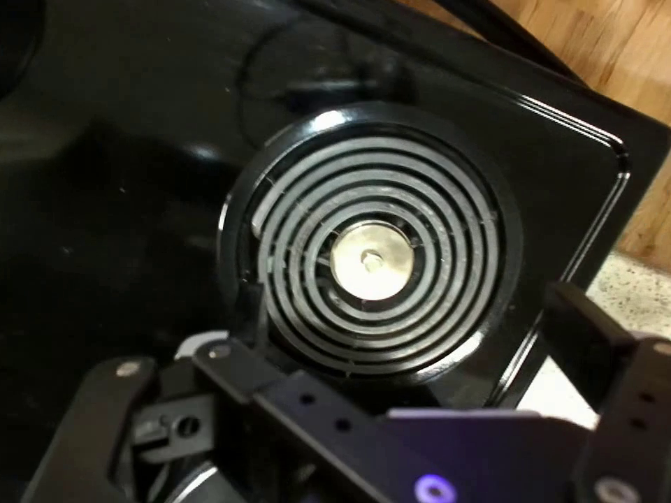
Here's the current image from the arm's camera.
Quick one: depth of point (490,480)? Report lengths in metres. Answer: Depth: 0.083 metres.
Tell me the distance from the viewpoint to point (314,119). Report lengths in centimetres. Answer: I'd estimate 37.0 centimetres.
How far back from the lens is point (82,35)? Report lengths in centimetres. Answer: Roughly 35.1 centimetres from the viewpoint.
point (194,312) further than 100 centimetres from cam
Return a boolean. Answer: False
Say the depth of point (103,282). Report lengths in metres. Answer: Roughly 0.401 metres from the viewpoint.
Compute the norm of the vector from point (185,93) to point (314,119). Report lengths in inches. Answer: Around 3.7 inches, point to point.
